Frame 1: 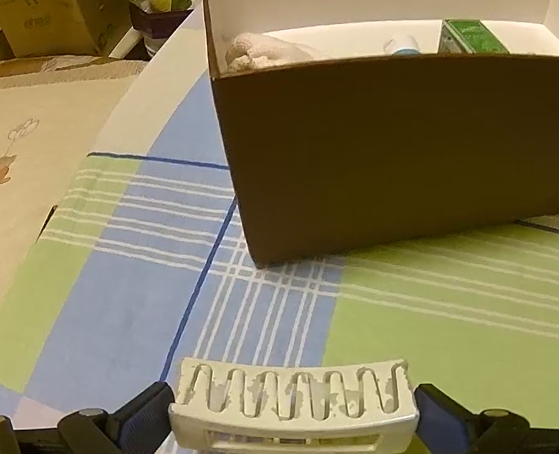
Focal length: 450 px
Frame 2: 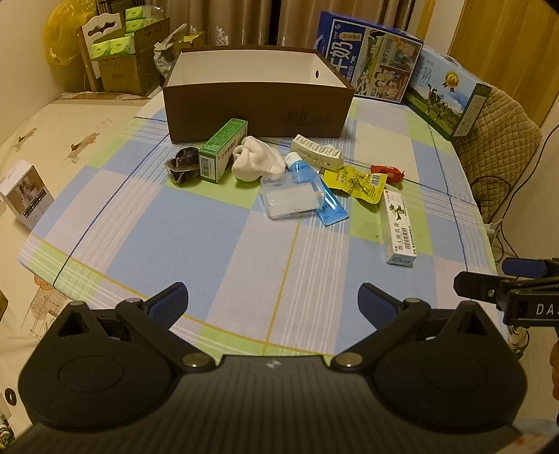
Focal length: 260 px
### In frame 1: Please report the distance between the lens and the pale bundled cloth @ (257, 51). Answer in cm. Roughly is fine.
26 cm

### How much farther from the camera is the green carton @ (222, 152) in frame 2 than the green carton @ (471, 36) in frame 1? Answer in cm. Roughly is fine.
10 cm

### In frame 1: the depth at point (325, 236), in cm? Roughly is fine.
22 cm

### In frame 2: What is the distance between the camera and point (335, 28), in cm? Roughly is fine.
48 cm

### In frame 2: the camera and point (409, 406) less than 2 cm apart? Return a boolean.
false

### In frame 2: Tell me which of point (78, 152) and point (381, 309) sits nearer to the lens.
point (381, 309)

